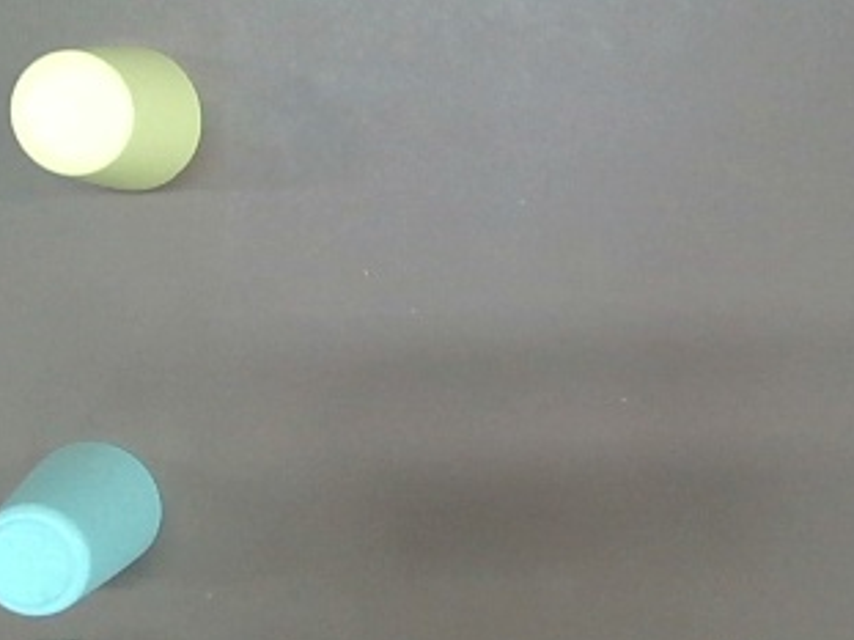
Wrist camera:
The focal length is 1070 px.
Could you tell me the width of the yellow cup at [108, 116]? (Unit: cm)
6.3

